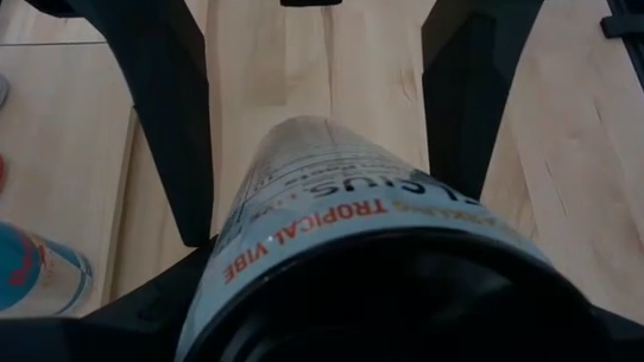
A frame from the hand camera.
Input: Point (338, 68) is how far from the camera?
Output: approximately 43cm
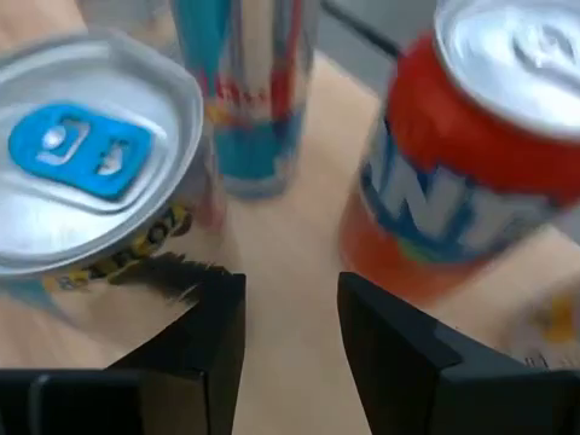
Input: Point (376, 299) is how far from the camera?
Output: approximately 9cm
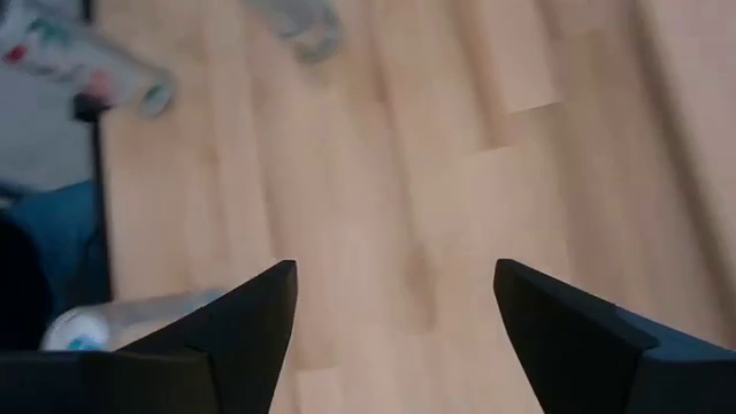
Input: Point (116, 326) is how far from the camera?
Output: approximately 24cm
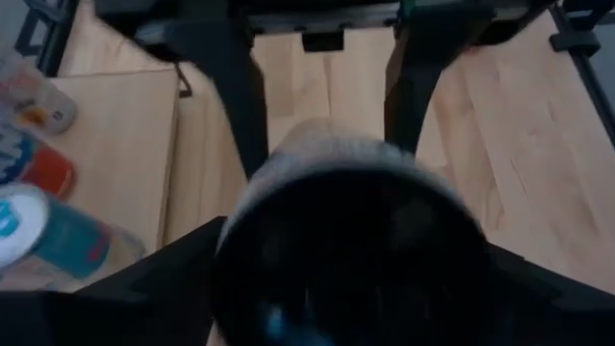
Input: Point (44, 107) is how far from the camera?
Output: approximately 34cm
